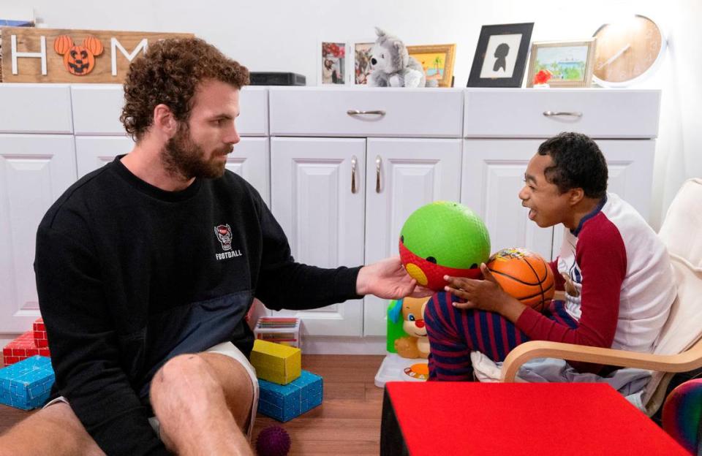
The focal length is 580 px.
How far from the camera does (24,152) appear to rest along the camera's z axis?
2410mm

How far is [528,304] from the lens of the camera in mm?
1602

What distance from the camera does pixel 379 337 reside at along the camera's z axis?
2.59 meters

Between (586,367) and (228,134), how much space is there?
1.09 metres

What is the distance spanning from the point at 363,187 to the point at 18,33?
1.60 m

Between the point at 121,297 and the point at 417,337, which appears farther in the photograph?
the point at 417,337

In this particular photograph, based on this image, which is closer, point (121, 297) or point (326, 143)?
point (121, 297)

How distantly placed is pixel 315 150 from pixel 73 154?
1004 millimetres

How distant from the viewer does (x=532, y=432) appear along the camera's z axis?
1.00 metres

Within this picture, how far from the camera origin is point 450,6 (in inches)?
112

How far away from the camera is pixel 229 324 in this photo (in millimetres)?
1515

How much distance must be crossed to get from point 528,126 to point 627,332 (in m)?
1.09

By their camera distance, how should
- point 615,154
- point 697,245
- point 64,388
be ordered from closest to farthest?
point 64,388
point 697,245
point 615,154

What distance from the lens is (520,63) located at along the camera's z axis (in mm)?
2422

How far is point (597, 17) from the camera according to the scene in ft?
9.20

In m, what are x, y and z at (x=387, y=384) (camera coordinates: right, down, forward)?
(0.07, 0.32, 1.20)

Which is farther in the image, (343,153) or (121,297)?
(343,153)

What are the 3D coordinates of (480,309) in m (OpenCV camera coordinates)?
(0.35, 0.22, 1.57)

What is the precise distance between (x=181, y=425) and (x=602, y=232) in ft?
3.52

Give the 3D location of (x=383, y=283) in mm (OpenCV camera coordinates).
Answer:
(95, 161, 1694)

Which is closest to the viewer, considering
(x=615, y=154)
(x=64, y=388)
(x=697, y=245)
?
(x=64, y=388)

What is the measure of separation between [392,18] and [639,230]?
71.4 inches

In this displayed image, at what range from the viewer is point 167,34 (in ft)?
8.34
